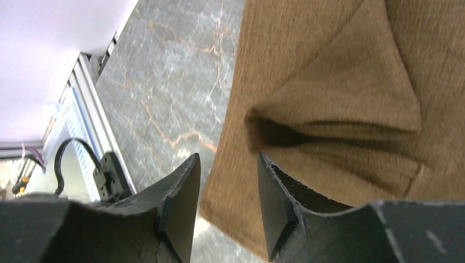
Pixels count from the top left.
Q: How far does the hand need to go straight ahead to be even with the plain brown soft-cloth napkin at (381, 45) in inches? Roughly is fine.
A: Approximately 2 inches.
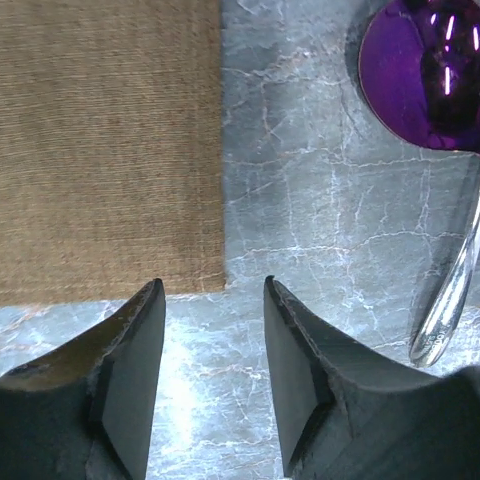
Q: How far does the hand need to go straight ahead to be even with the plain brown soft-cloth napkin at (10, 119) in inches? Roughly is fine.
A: Approximately 2 inches.
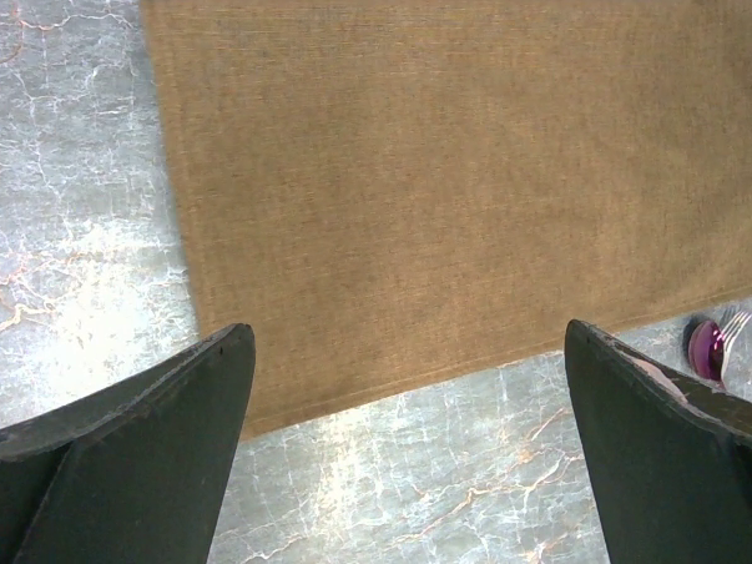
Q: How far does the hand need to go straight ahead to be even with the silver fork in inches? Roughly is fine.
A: Approximately 7 inches.
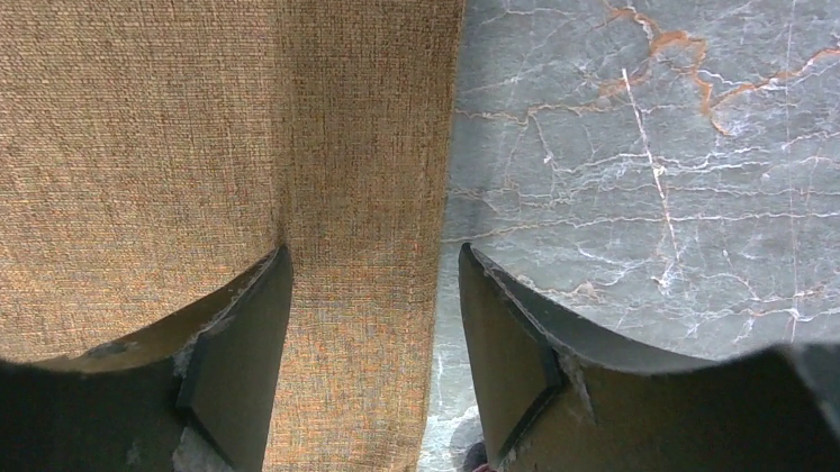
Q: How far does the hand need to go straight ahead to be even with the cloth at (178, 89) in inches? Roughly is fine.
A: Approximately 1 inch.
